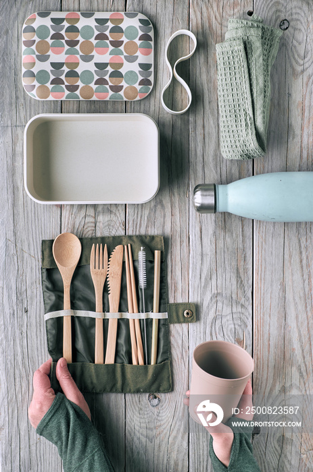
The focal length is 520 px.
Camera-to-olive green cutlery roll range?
Approximately 755 mm.
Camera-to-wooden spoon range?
Approximately 748 mm.
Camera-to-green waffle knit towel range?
Approximately 699 mm.
